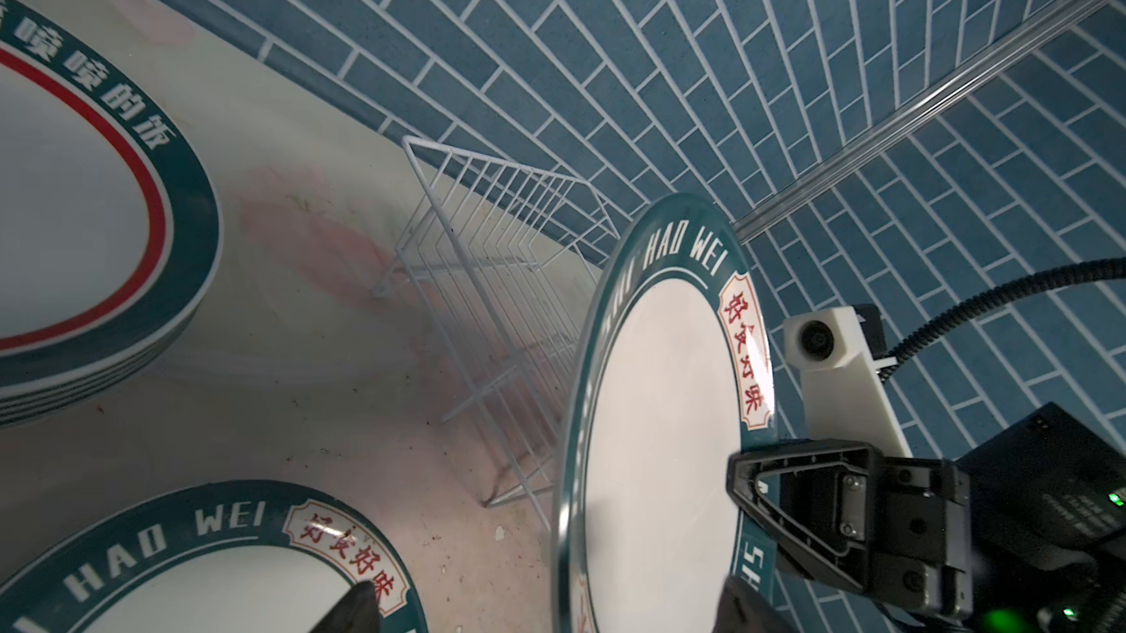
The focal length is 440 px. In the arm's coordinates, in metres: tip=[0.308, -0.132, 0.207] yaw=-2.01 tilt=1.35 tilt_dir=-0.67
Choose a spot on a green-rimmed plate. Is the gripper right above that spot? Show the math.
Green-rimmed plate: pixel (77, 207)
Where the gripper would land: (541, 597)
Offset right in the picture ≈ -0.149 m
Offset up in the picture ≈ 0.163 m
Picture right, in the arm's axes = (cos(yaw), sin(yaw)) = (cos(-2.01), sin(-2.01)) = (-0.425, -0.905)
Picture up, in the arm's axes = (-sin(yaw), cos(yaw)) = (0.905, -0.425)
Move = offset right × picture right + offset up × picture up = -0.149 × (-0.425, -0.905) + 0.163 × (0.905, -0.425) = (0.211, 0.066) m
New position = tip + move = (0.308, -0.132) + (0.211, 0.066) = (0.519, -0.066) m
Distance to move = √(0.211² + 0.066²) = 0.221 m
Lined up (within 0.02 m)? 0.221 ≥ 0.02, so no
